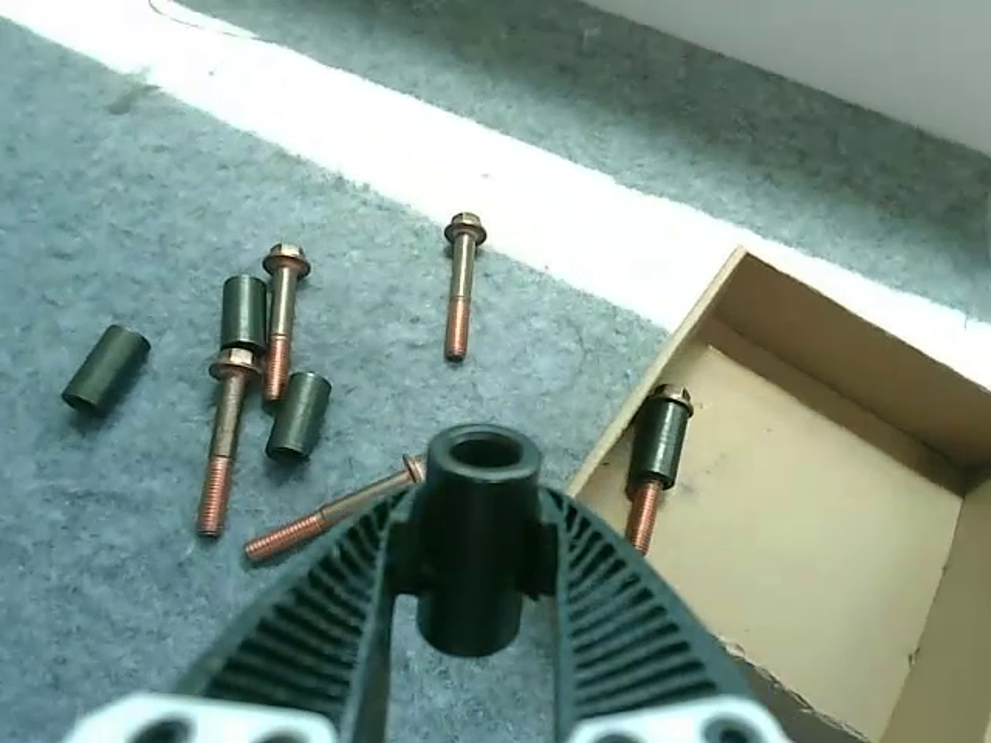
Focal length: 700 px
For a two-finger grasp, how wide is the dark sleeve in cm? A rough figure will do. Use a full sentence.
The dark sleeve measures 2 centimetres across.

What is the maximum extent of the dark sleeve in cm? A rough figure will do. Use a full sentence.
Taking its longest dimension, the dark sleeve measures about 4 centimetres.

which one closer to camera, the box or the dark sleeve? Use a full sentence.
The box and the dark sleeve differ in depth, and the closer of them is the dark sleeve.

